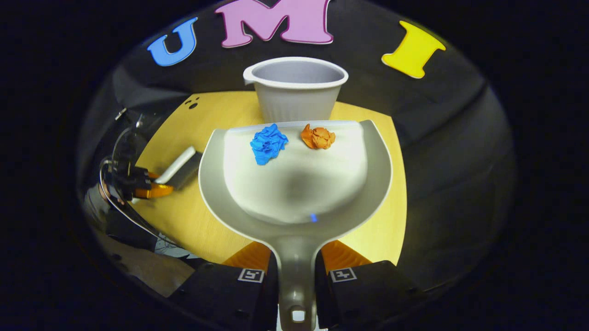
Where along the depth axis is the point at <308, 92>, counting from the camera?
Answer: Roughly 21.8 cm.
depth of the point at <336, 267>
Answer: Roughly 7.5 cm.
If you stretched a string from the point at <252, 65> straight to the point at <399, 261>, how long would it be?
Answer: Roughly 70.7 cm.
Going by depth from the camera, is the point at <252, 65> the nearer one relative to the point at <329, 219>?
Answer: Nope.
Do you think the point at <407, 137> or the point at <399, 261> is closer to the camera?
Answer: The point at <399, 261>.
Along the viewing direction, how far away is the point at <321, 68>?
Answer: Roughly 30.5 cm.
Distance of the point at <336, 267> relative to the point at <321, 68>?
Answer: Roughly 45.2 cm.
